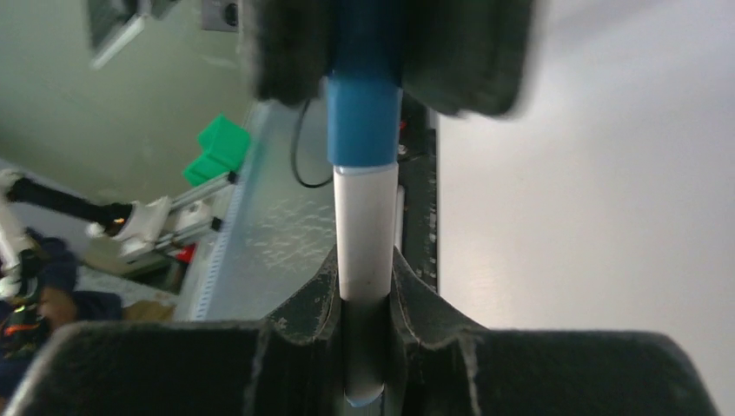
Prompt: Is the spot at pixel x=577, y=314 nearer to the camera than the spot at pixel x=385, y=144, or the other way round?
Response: the spot at pixel x=385, y=144

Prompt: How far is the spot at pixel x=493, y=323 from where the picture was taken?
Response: 358 millimeters

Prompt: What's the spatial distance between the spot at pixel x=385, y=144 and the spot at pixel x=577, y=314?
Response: 317 millimeters

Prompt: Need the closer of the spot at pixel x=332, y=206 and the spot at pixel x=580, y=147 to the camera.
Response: the spot at pixel x=580, y=147

